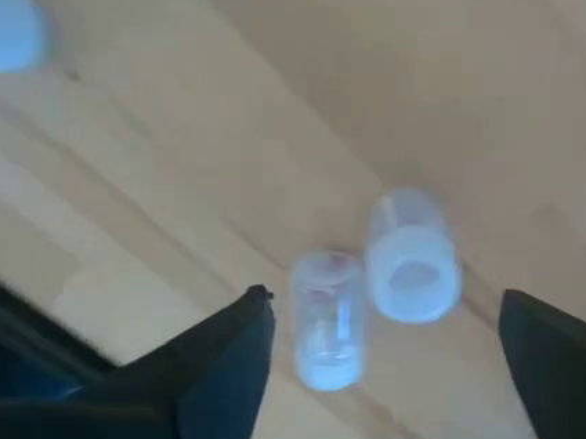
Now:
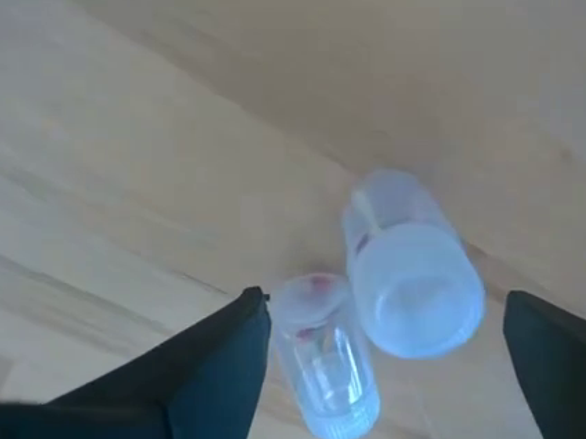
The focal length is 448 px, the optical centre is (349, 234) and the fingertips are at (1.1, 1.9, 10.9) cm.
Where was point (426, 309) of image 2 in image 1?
[417, 285]
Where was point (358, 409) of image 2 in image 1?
[344, 364]
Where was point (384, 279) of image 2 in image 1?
[392, 262]
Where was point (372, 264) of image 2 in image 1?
[385, 249]
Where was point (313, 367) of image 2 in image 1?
[315, 327]
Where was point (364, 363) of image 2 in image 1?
[358, 327]
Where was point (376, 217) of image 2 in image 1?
[396, 219]
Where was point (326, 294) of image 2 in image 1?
[341, 268]
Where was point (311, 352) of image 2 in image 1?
[317, 313]
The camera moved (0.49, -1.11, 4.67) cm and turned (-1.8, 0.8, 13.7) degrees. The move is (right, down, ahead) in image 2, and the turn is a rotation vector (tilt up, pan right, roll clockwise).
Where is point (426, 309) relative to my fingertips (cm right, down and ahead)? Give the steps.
Match in image 1: (417, 285)
Lens distortion: small
With the camera's turn undone = (417, 285) rotated by (1.8, -0.8, -13.7) degrees = (419, 254)
Disparity in y = 254 − 309 = -55 px
Pixels from centre = 254 − 234 = 20 px
Depth = (focal length × move down − pixels from centre × move ahead) ÷ disparity = (448 × (-1.11) − 20 × 4.67) ÷ (-55) = (-497.28 − 93.4) ÷ (-55) = -590.68 ÷ (-55) = 10.7 cm
Right of the camera = (x − centre x) × depth ÷ focal length = (426 − 349) × 10.7 ÷ 448 = 1.8 cm
Down from the camera = (y − centre y) × depth ÷ focal length = (309 − 234) × 10.7 ÷ 448 = 1.8 cm
Offset = (right, down, depth) − fingertips = (1.8, 1.8, 10.7) − (1.1, 1.9, 10.9) = (0.7, -0.1, -0.2) cm
Between the fingers? yes
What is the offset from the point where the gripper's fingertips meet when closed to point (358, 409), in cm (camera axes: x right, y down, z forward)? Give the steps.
Match in image 1: (344, 364)
Lens distortion: small
With the camera's turn undone = (344, 364) rotated by (1.8, -0.8, -13.7) degrees = (367, 347)
Disparity in y = 347 − 409 = -62 px
Pixels from centre = 347 − 234 = 113 px
Depth = (focal length × move down − pixels from centre × move ahead) ÷ disparity = (448 × (-1.11) − 113 × 4.67) ÷ (-62) = (-497.28 − 527.71) ÷ (-62) = -1024.99 ÷ (-62) = 16.5 cm
Right of the camera = (x − centre x) × depth ÷ focal length = (358 − 349) × 16.5 ÷ 448 = 0.3 cm
Down from the camera = (y − centre y) × depth ÷ focal length = (409 − 234) × 16.5 ÷ 448 = 6.4 cm
Offset = (right, down, depth) − fingertips = (0.3, 6.4, 16.5) − (1.1, 1.9, 10.9) = (-0.8, 4.5, 5.6) cm
Between the fingers? no
